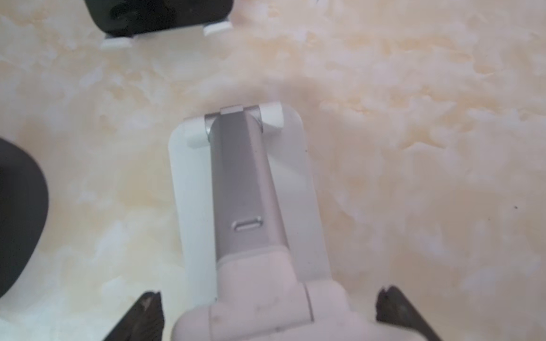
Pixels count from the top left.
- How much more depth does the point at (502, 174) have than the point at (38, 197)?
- 0.030 m
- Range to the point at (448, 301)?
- 0.185 m
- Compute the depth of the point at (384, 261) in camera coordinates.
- 0.183 m
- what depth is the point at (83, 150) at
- 0.169 m
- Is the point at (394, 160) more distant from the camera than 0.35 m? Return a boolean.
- false
